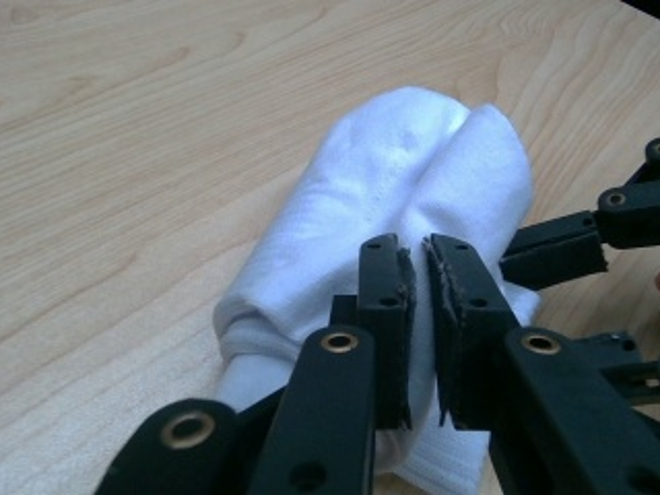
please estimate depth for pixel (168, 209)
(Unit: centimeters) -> About 16.1 cm.
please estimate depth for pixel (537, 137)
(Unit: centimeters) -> About 22.3 cm.
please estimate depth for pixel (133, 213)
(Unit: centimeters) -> About 15.8 cm.
